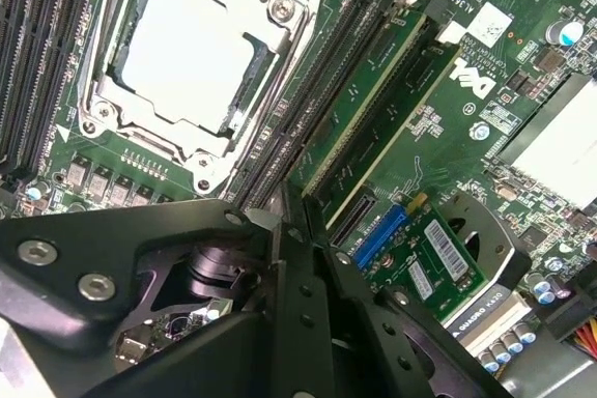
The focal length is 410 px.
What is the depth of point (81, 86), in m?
0.171
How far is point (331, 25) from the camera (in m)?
0.156
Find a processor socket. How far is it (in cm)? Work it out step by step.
Pixel: (187, 61)
Edge pixels: (118, 17), (276, 99)
Size in the image = √((276 − 118)² + (99 − 17)²) = 178 px
Real size ≈ 6.7 cm
Depth = focal length × real size / size in the image = 410 × 6.7 / 178 = 15.4 cm
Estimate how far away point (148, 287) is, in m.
0.099
